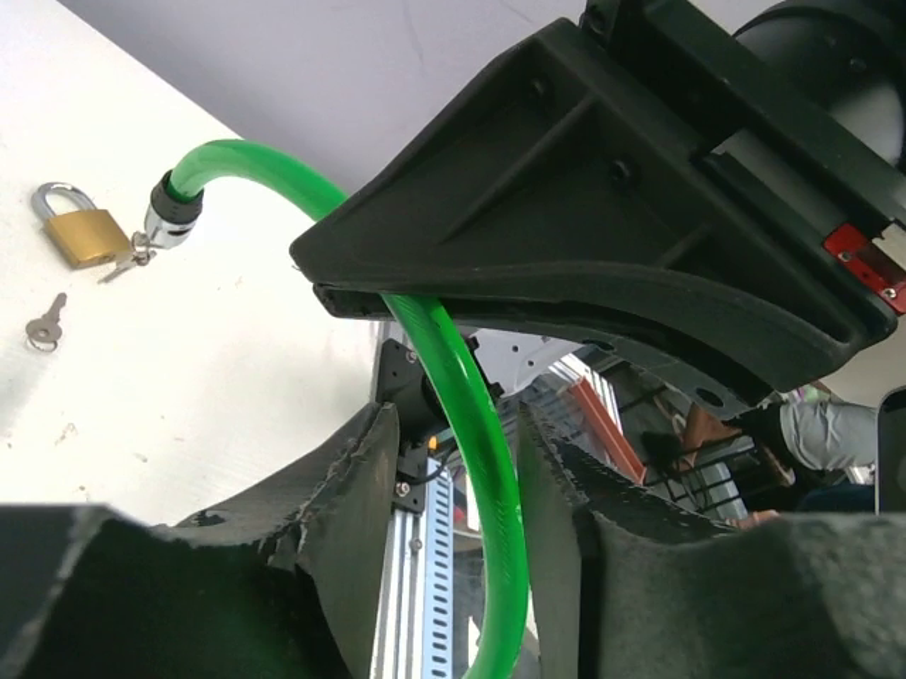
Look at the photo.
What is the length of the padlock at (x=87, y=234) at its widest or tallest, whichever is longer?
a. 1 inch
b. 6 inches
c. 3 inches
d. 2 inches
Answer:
c
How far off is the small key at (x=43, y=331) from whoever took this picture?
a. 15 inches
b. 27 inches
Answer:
a
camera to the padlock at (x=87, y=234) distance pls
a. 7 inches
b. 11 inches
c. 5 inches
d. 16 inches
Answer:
d
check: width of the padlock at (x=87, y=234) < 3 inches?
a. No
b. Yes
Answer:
b
